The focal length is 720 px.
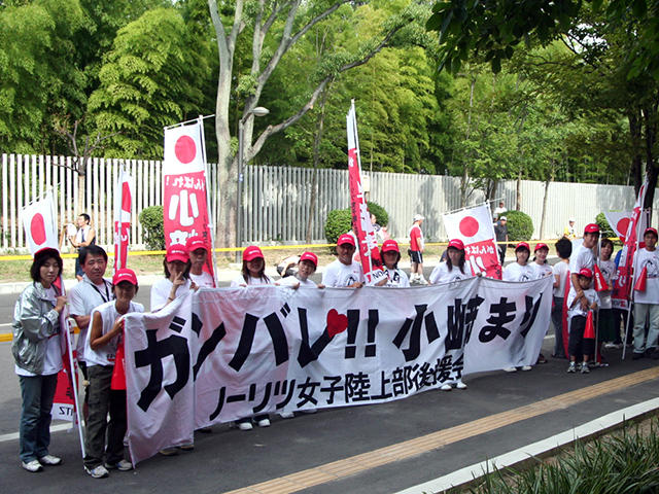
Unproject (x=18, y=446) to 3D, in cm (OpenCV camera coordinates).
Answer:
(-262, 168, 605)

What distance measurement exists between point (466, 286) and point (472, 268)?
1.62 meters

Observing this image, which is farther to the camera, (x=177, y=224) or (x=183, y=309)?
(x=177, y=224)

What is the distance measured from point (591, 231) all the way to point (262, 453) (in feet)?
19.9

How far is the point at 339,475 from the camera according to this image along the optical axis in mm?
5508

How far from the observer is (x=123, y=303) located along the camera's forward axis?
5582mm

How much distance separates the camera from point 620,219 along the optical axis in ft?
38.0

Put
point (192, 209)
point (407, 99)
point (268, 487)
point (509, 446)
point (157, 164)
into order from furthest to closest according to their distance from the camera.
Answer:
point (407, 99), point (157, 164), point (192, 209), point (509, 446), point (268, 487)

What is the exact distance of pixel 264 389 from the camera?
682 centimetres

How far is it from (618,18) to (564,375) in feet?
14.4

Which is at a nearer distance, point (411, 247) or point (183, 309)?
point (183, 309)

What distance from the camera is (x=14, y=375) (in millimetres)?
8500

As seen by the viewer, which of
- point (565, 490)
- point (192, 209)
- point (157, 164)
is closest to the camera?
point (565, 490)

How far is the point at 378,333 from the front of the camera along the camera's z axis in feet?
25.5

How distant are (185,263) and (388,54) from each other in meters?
24.1

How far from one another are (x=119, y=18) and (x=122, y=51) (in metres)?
2.73

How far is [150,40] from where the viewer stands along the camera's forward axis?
82.5ft

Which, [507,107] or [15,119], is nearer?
[507,107]

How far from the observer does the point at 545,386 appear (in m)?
8.41

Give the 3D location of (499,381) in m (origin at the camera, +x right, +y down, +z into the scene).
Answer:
(2.05, 1.62, 8.67)

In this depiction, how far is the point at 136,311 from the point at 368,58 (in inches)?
766

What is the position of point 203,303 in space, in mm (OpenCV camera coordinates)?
(-1108, 493, 6324)

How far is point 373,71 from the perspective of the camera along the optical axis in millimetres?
28609
